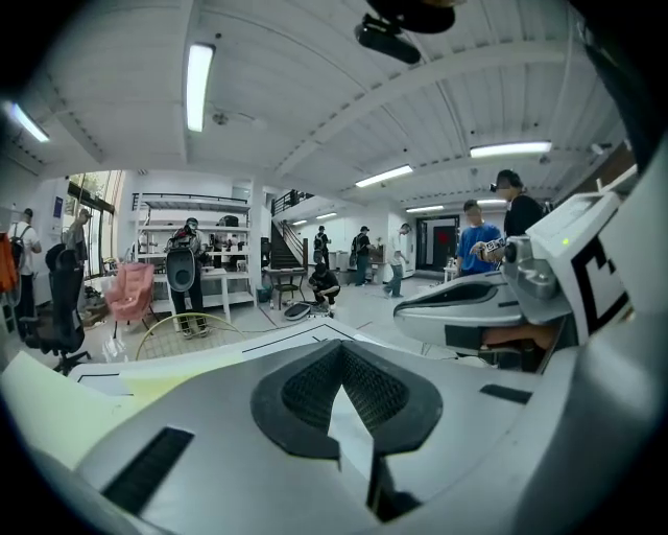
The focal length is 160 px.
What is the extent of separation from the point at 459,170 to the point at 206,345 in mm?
5103

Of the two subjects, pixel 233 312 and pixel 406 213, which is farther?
pixel 406 213

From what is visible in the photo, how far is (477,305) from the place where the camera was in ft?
0.29

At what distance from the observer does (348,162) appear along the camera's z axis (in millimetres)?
2831

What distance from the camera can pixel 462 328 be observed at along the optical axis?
89mm

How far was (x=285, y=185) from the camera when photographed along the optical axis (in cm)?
333.2

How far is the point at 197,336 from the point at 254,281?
1530 mm

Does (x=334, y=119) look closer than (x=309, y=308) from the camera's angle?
Yes

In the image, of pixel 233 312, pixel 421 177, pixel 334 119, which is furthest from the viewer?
pixel 421 177

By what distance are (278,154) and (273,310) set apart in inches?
111.57

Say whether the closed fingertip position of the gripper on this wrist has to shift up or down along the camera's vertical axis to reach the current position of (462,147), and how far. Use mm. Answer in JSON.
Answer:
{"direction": "up", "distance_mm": 1997}

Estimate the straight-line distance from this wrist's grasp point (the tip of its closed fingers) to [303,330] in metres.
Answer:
0.40

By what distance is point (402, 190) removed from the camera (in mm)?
4072

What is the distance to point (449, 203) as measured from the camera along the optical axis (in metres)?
4.28

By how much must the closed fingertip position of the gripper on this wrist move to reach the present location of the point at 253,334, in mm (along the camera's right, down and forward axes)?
(-1057, 814, 1623)

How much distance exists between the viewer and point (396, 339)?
6.230 ft

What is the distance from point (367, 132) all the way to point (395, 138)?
17.58 inches

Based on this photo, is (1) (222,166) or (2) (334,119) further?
(1) (222,166)

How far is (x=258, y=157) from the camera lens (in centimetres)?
248.5

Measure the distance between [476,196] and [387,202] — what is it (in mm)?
2613

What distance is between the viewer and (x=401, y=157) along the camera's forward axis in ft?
8.14

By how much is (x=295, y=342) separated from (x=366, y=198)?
16.747 ft

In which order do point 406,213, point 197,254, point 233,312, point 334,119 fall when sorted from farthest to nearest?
point 406,213 → point 233,312 → point 334,119 → point 197,254

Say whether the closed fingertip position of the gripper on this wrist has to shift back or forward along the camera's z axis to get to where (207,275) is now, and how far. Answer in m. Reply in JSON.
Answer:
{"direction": "forward", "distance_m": 1.619}

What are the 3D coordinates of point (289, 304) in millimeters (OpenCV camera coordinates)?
(-865, 713, 2740)

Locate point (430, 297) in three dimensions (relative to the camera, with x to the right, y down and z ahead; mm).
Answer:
(87, 30, 134)

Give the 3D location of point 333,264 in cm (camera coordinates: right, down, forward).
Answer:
(-14.8, -1.4, 583.1)
